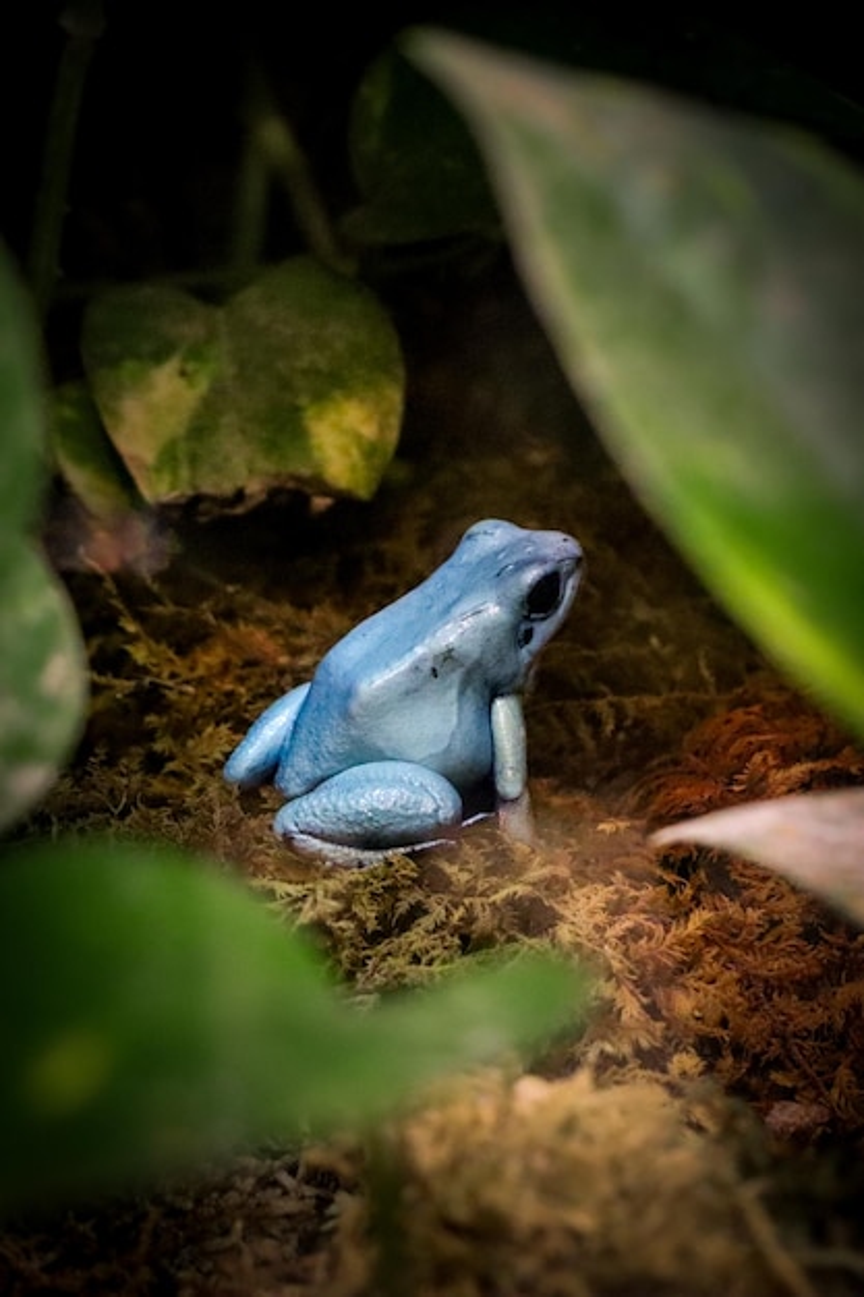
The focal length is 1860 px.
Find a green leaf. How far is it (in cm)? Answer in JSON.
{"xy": [249, 386], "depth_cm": 20.4}
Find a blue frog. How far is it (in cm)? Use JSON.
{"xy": [419, 705], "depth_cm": 18.5}
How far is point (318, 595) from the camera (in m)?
0.215
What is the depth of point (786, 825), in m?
0.127
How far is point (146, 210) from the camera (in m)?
0.240
